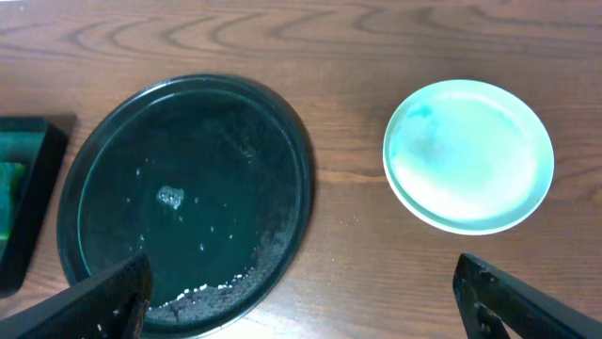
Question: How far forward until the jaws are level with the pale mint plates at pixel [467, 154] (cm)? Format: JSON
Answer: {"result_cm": 27.5}

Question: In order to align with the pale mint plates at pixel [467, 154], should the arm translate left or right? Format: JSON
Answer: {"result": "right"}

